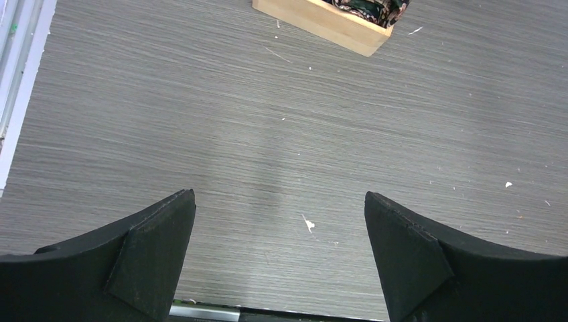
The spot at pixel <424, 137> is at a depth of 37.1 centimeters.
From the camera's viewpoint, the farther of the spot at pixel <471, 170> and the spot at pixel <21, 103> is the spot at pixel <471, 170>.
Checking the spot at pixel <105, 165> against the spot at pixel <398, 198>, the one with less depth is the spot at pixel <105, 165>.
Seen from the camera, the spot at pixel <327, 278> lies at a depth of 33.6 centimeters.
